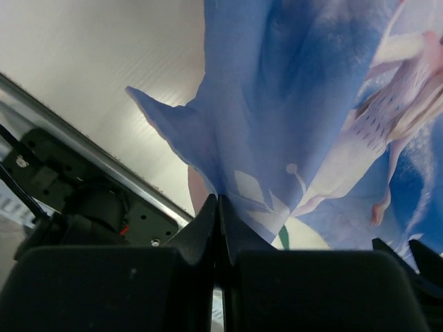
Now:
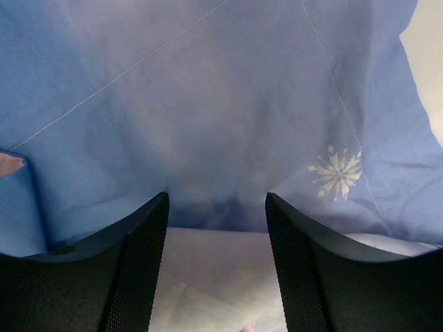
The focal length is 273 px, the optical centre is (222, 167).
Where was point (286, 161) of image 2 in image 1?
out of view
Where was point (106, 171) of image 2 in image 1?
out of view
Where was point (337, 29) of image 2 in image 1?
out of view
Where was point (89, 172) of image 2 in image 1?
out of view
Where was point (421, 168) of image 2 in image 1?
out of view
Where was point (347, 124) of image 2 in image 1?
out of view
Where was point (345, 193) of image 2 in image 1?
out of view
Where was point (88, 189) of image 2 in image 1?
out of view
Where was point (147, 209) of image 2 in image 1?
on the gripper
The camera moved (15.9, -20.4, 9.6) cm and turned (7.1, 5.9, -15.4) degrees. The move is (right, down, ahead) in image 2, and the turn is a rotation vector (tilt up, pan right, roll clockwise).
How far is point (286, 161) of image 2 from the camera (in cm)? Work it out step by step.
Match in image 1: out of view, so can't triangulate
Depth by eye ≈ 14.9 cm
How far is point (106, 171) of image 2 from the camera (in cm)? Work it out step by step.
Match in image 1: out of view, so can't triangulate
Depth by eye ≈ 13.7 cm
